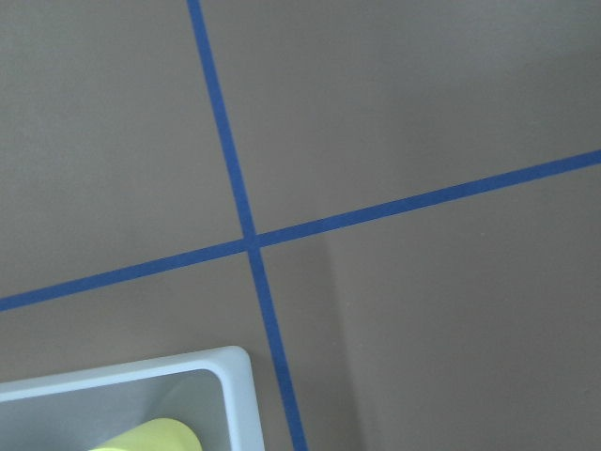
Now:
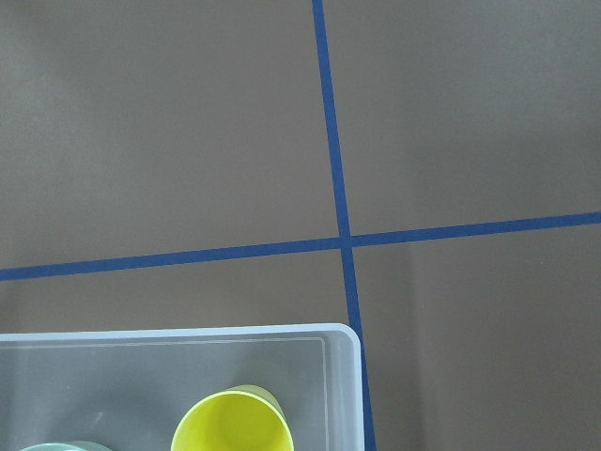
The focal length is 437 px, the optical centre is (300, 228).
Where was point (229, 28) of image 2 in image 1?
[91, 18]
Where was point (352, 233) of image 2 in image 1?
[258, 231]
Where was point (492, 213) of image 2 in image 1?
[417, 184]
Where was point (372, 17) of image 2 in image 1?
out of view
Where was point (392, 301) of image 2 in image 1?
[311, 302]
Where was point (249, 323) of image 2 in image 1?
[156, 350]
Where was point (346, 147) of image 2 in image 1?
[240, 134]
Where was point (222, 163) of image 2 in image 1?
[103, 175]
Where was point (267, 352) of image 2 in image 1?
[179, 380]
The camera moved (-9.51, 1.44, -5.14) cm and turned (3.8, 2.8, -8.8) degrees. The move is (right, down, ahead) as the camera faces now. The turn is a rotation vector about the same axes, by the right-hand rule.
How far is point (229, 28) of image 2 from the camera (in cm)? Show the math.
Same point in image 1: (91, 18)
Lens distortion: small
With the camera's turn undone = (91, 18) rotated by (-3.8, -2.8, 8.8) degrees = (104, 18)
Parallax in x = 104 - 229 = -125 px
Pixels from centre = 104 - 300 = -196 px
Depth = (focal length * move right - pixels from centre * move ahead) / parallax = (437 * (-9.51) - (-196) * (-5.14)) / (-125) = (-4155.87 - 1007.44) / (-125) = -5163.31 / (-125) = 41.3 cm
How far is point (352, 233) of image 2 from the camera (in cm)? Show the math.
Same point in image 1: (258, 231)
Lens distortion: small
With the camera's turn undone = (258, 231) rotated by (-3.8, -2.8, 8.8) degrees = (234, 252)
Parallax in x = 234 - 352 = -118 px
Pixels from centre = 234 - 300 = -66 px
Depth = (focal length * move right - pixels from centre * move ahead) / parallax = (437 * (-9.51) - (-66) * (-5.14)) / (-118) = (-4155.87 - 339.24) / (-118) = -4495.11 / (-118) = 38.1 cm
